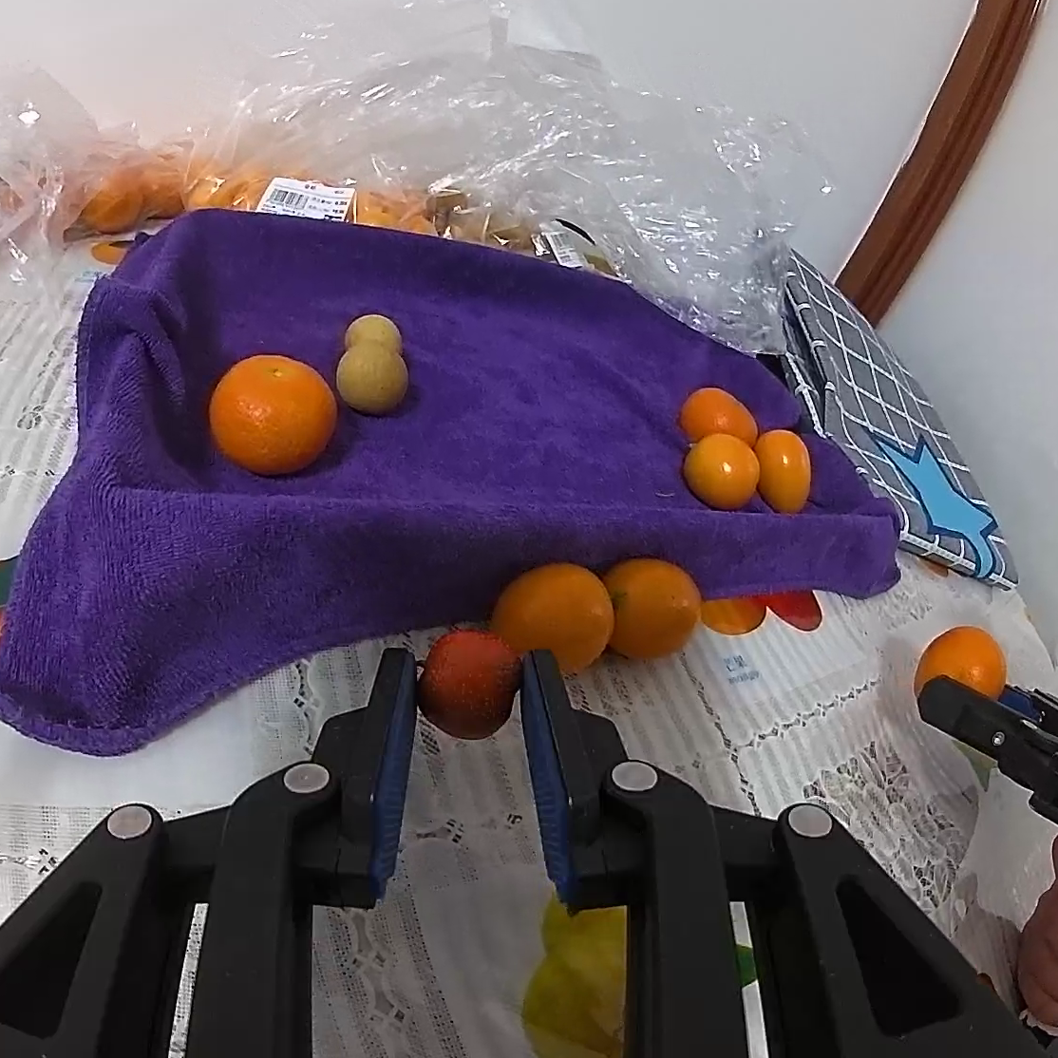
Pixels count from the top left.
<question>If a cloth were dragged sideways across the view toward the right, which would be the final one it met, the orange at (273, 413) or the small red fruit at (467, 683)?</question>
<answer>The small red fruit</answer>
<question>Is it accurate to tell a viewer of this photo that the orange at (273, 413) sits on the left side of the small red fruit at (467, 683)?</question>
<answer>Yes</answer>
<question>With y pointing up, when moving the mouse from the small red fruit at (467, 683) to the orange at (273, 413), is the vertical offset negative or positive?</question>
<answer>Positive</answer>
